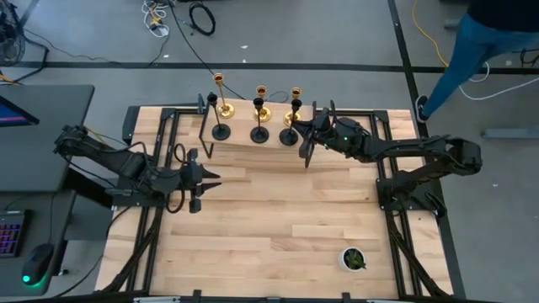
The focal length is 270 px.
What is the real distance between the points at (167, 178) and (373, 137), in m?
0.583
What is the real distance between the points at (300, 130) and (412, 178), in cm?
38.9
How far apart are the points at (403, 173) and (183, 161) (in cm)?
70.9
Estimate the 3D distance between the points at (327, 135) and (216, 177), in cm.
35.9
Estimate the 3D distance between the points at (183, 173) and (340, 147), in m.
0.461
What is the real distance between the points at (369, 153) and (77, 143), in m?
0.791
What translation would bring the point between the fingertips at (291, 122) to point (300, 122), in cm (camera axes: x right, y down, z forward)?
2.6, 0.2, -1.5
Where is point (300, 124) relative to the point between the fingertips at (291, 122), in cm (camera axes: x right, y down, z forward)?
2.7, 1.0, -1.2
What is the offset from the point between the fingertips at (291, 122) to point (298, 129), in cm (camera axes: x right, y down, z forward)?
2.0, 2.4, -1.8
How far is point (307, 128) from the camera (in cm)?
84.2
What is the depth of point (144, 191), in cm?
89.6
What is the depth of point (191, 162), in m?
0.703
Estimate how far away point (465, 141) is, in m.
0.697
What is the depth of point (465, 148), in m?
0.684
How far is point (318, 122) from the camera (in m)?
0.785
